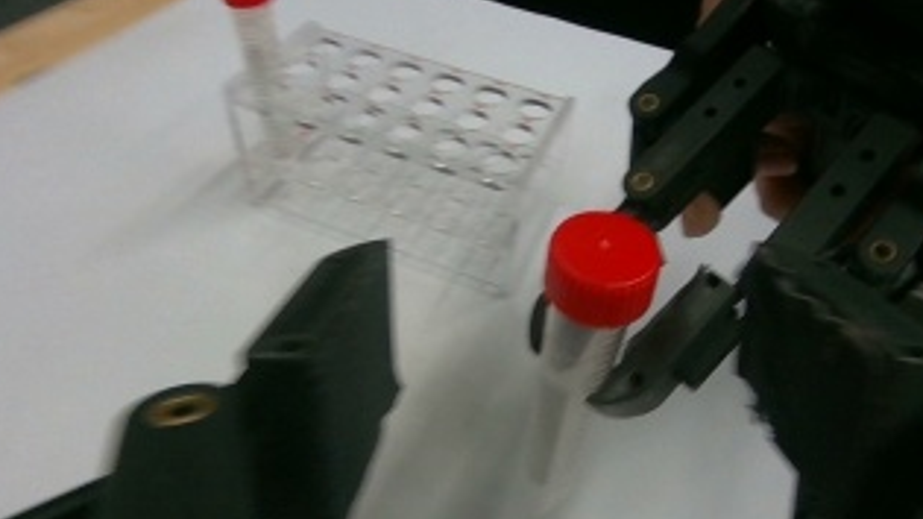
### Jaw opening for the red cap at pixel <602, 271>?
2.0 centimetres

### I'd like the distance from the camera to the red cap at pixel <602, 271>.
11.3 centimetres

